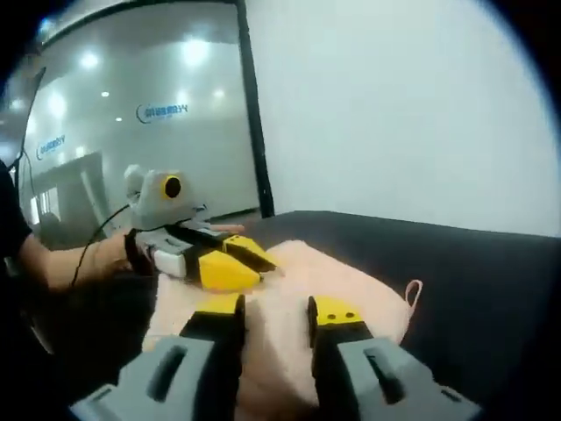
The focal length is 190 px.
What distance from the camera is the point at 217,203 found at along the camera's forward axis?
2.703ft

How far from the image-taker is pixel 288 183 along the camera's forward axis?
759mm

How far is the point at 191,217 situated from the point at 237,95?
2.727 ft

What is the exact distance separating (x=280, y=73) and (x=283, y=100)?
0.13m

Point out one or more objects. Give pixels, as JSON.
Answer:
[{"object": "towel", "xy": [342, 272]}, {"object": "dark table", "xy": [491, 281]}, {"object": "glass partition", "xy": [131, 114]}]

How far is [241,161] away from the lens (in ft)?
2.81

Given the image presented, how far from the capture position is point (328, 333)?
6.7 centimetres

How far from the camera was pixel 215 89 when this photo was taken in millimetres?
722

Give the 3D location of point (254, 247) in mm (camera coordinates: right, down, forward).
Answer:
(-27, 40, 189)

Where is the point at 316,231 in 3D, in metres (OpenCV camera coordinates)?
(0.086, 0.050, 0.425)

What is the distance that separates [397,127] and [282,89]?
50.3 centimetres

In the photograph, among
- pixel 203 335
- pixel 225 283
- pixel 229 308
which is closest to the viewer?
pixel 203 335

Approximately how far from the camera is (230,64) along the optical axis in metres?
0.73

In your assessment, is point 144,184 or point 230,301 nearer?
point 230,301

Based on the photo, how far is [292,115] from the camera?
63.7 cm

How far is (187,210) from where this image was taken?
0.20 m

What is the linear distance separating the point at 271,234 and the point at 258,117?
2.114 feet
